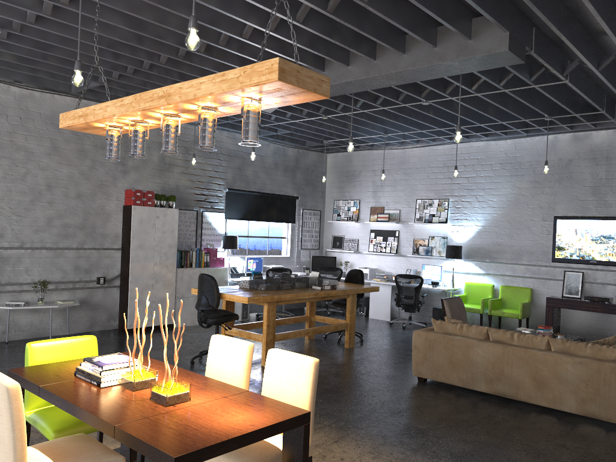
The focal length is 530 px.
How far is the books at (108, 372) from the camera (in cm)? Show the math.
Endpoints: (77, 367), (130, 368)
True size: about 32.6 cm
Apparent size = sqrt((130 - 77)^2 + (368 - 367)^2) = 53 px
Depth = focal length * true size / apparent size = 530 * 32.6 / 53 = 326.0 cm
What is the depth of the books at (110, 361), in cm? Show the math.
Endpoints: (82, 364), (129, 358)
True size: about 29.1 cm
Apparent size = sqrt((129 - 82)^2 + (364 - 358)^2) = 47 px
Depth = focal length * true size / apparent size = 530 * 29.1 / 47 = 328.1 cm
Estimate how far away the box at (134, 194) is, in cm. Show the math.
Endpoints: (124, 193), (143, 193)
True size: about 30.6 cm
Apparent size = 143 - 124 = 19 px
Depth = focal length * true size / apparent size = 530 * 30.6 / 19 = 853.6 cm
